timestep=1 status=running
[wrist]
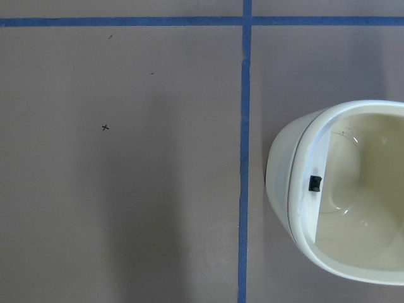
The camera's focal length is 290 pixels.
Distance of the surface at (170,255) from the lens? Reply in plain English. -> Roughly 0.359 m from the viewpoint.
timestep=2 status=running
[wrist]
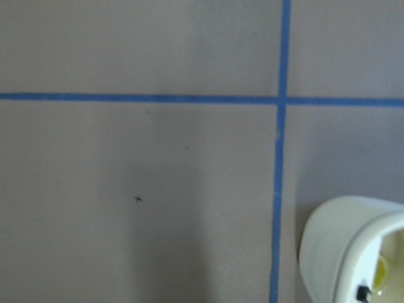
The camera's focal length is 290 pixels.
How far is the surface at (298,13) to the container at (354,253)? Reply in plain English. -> Looks like 0.275 m.
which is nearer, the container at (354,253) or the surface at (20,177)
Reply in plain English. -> The container at (354,253) is in front.
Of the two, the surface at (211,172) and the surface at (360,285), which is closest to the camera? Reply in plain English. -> That's the surface at (360,285).
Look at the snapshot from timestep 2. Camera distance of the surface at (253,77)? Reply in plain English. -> It's about 0.350 m away.
